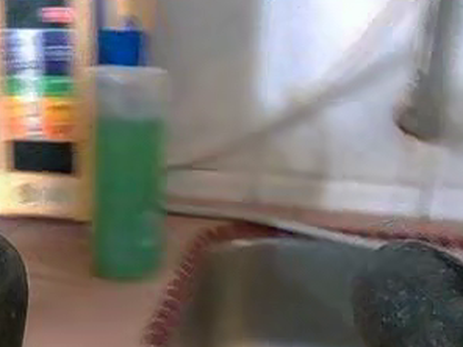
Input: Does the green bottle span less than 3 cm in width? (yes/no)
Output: No.
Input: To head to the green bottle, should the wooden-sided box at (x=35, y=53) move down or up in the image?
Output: Down.
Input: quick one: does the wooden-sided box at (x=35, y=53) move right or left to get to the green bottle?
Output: Right.
